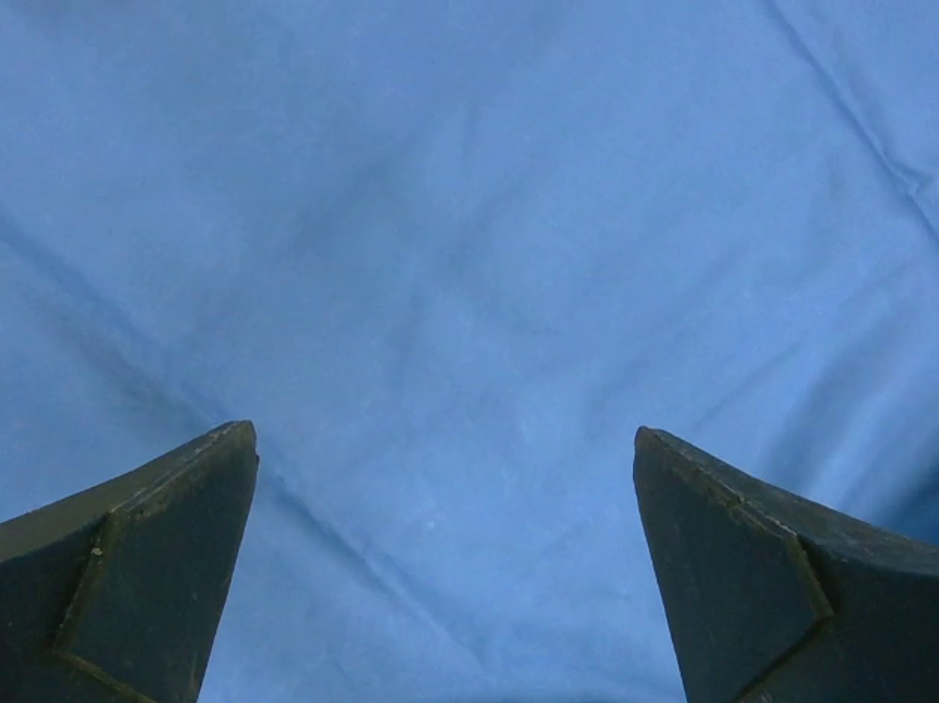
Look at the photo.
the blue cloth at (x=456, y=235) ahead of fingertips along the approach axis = 14.2 cm
